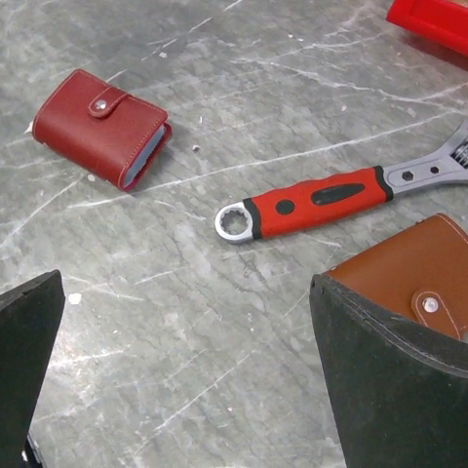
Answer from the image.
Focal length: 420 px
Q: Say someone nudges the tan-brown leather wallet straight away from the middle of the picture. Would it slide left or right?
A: right
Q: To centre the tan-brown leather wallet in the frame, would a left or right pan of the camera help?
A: right
